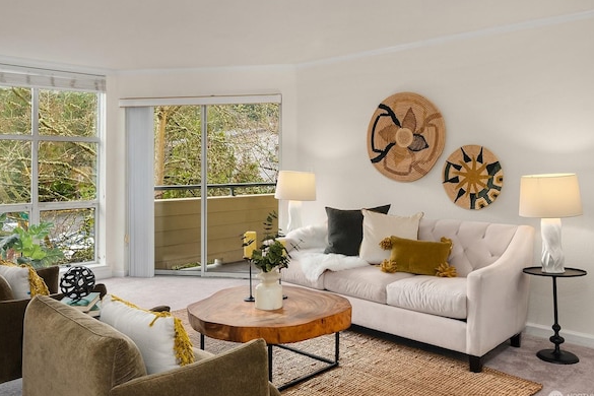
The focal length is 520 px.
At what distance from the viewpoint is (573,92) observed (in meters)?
3.82

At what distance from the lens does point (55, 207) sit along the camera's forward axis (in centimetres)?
577

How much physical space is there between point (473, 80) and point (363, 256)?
1.75 metres

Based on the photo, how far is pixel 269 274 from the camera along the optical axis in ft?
9.95

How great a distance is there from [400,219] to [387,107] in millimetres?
1219

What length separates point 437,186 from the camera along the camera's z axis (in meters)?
4.61

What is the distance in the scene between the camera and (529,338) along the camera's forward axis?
3.93 meters

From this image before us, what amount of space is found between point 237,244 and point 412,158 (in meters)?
2.49

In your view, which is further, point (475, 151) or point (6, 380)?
point (475, 151)

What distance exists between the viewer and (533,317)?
4011 mm

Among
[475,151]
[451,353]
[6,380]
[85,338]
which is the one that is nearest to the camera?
[85,338]

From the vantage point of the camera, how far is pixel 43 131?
5.67 m

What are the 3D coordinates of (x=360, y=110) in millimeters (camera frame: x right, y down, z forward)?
(642, -881, 5208)

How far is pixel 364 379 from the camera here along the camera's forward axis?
311 centimetres

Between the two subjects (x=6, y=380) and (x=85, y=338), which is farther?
(x=6, y=380)

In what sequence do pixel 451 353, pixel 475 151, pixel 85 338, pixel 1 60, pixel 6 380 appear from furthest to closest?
1. pixel 1 60
2. pixel 475 151
3. pixel 451 353
4. pixel 6 380
5. pixel 85 338

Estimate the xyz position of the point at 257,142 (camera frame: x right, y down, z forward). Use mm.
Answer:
(-464, -649, 6089)

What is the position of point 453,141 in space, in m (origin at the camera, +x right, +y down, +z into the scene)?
(1.36, -0.49, 4.51)

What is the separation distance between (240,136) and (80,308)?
414cm

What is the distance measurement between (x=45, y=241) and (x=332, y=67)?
11.9ft

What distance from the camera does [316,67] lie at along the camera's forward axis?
559 centimetres

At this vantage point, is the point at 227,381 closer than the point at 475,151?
Yes

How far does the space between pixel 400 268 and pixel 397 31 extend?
78.1 inches
